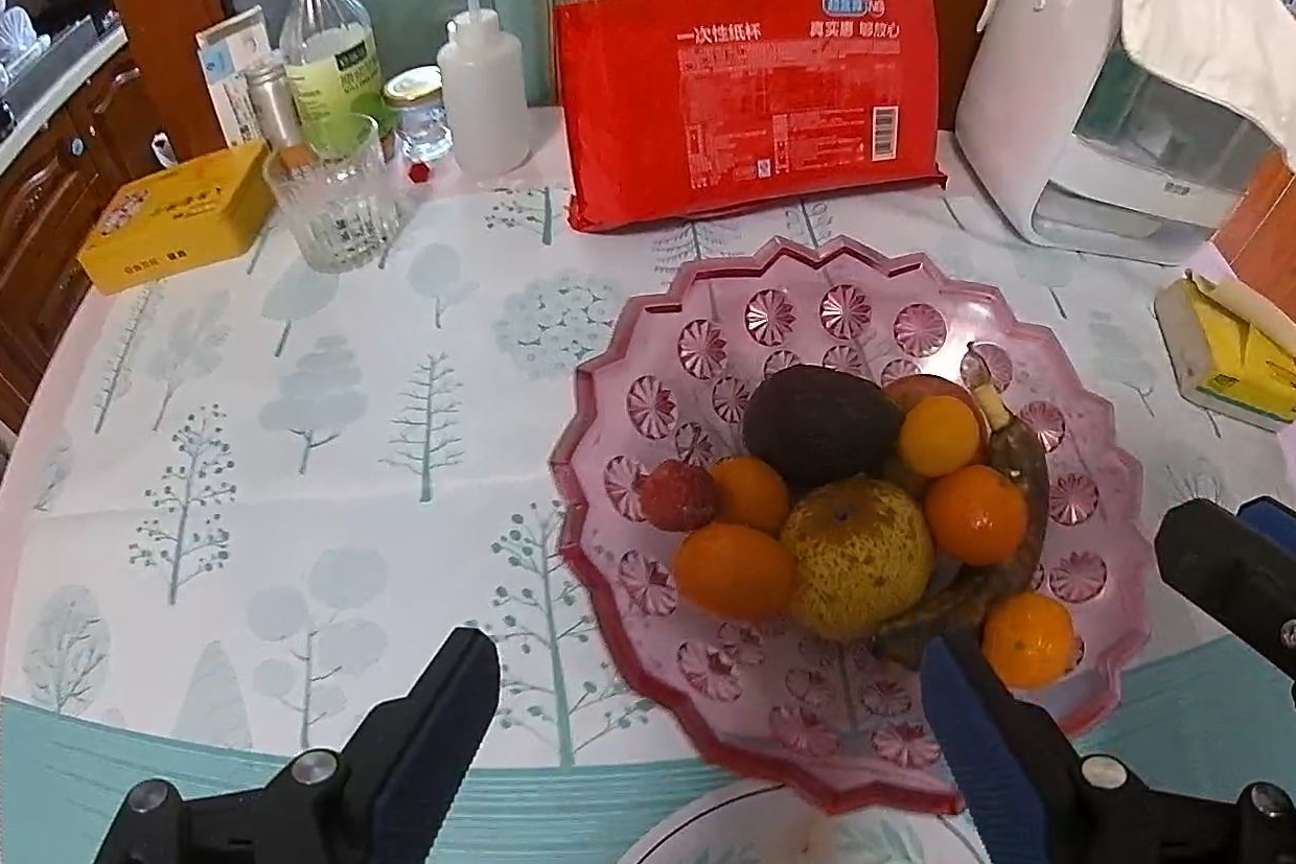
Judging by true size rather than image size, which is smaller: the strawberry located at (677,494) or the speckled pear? strawberry
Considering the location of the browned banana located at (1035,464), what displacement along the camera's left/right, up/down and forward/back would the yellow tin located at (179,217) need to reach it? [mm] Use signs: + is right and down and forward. (+555, +191, -70)
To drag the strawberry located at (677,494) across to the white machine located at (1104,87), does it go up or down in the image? up
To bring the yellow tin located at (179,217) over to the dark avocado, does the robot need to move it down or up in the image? down
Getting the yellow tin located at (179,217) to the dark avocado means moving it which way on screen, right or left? right
